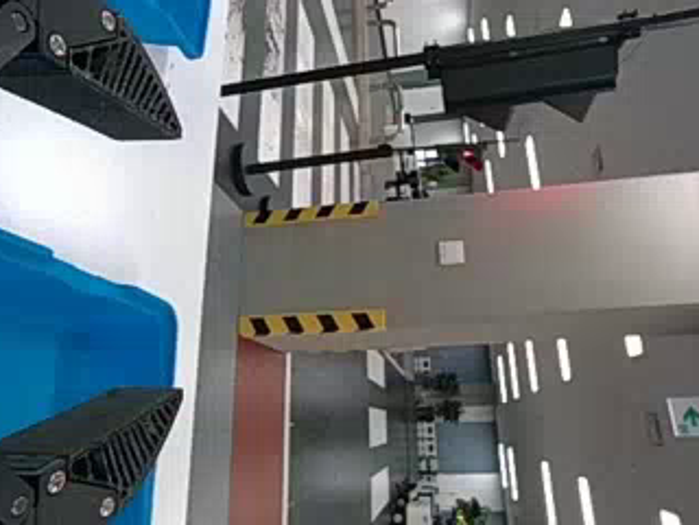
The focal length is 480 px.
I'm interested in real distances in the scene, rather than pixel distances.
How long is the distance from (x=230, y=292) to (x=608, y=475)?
3.707 meters

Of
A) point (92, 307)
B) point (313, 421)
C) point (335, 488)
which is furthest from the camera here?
point (335, 488)

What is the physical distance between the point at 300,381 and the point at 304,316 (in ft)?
4.107

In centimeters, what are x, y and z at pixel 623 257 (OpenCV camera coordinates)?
(129.1, -2.6, 222.4)

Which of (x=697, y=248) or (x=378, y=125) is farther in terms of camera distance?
(x=378, y=125)

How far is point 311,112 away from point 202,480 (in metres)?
3.476

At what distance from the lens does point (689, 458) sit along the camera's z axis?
2949 mm

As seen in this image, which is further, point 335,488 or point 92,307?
point 335,488

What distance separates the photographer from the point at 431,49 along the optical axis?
1973 millimetres

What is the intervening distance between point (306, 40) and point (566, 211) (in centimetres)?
330.4

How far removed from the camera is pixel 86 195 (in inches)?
17.61

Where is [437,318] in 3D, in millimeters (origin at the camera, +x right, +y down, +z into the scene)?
(430, 271, 2316)

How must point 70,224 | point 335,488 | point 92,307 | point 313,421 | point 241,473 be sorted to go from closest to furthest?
point 92,307, point 70,224, point 241,473, point 313,421, point 335,488

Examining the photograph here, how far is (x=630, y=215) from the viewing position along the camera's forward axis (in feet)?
7.497

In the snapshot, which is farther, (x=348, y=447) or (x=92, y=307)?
(x=348, y=447)

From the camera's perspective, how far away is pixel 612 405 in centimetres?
402.4

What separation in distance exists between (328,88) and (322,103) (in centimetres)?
50.8

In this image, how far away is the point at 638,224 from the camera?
2258 millimetres

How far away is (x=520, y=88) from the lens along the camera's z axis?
6.434 feet

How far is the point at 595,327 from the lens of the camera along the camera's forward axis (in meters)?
2.503

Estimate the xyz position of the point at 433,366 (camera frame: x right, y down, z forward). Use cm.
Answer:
(157.1, 194.6, 890.1)

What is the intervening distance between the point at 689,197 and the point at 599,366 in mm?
2477

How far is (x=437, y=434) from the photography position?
8.559 m
